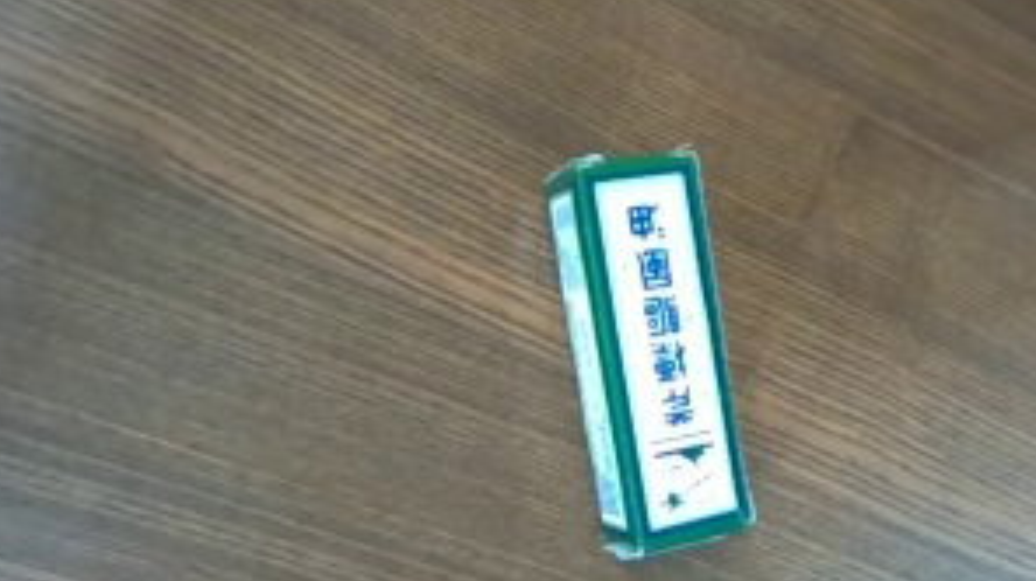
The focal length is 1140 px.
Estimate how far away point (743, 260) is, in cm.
31.1
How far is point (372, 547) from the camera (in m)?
0.275
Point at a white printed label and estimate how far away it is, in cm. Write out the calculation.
Location: (659, 292)
Opposite edges: (637, 175), (693, 520)
Apparent size = sqrt((693 - 637)**2 + (520 - 175)**2) = 350 px
True size ~ 8.4 cm
Distance = focal length * true size / apparent size = 1140 * 8.4 / 350 = 27.4 cm
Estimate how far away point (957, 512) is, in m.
0.331
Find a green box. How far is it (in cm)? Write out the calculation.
Location: (628, 215)
Opposite edges: (619, 162), (682, 549)
Apparent size = sqrt((682 - 619)**2 + (549 - 162)**2) = 392 px
True size ~ 9.3 cm
Distance = focal length * true size / apparent size = 1140 * 9.3 / 392 = 27.0 cm
